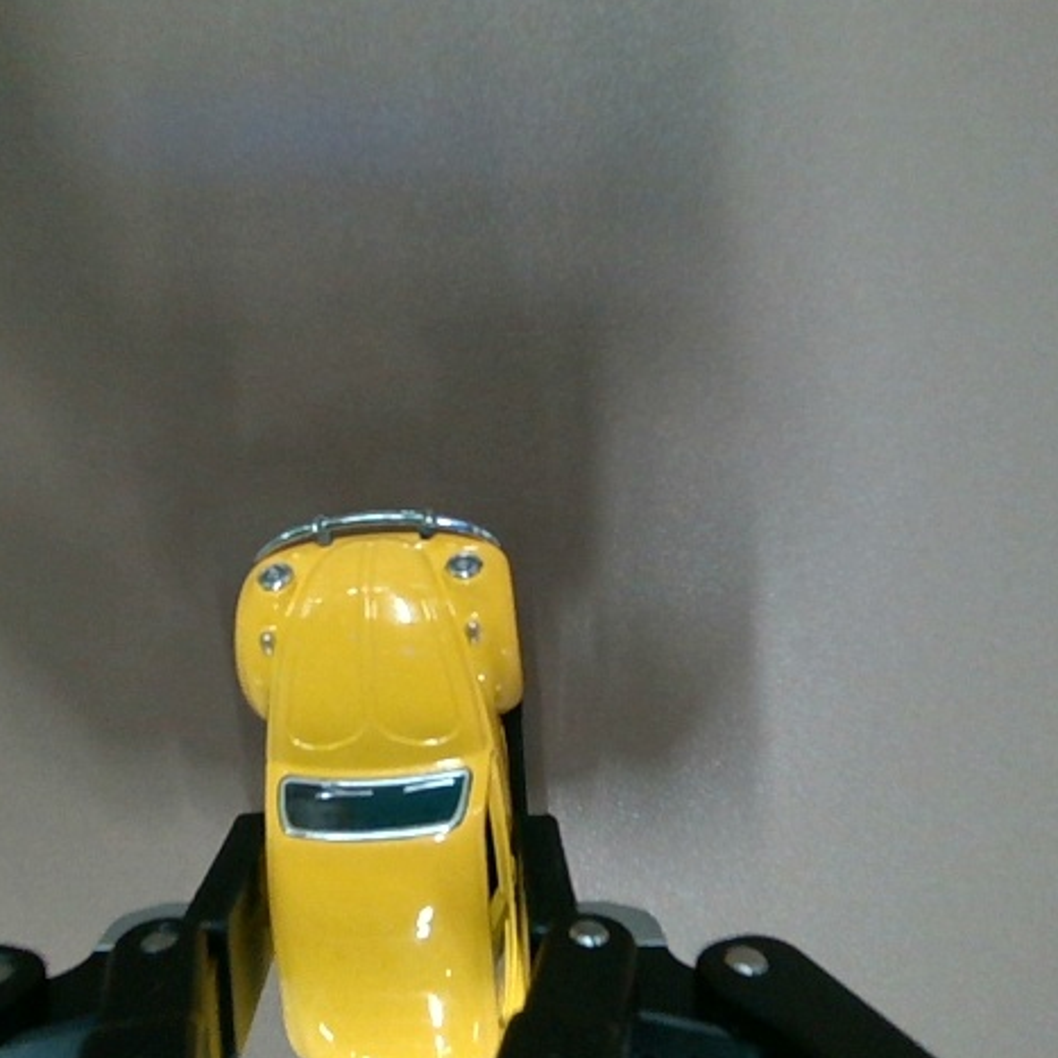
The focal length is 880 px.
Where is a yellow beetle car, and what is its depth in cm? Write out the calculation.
Pixel: (377, 655)
Edges: (265, 797), (512, 789)
Apparent span = sqrt((512 - 265)**2 + (797 - 789)**2) = 247 px
Actual span ~ 3.6 cm
Depth = focal length * actual span / apparent span = 880 * 3.6 / 247 = 12.8 cm
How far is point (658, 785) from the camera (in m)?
0.158
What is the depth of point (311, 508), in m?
0.153
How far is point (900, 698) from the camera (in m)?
0.153
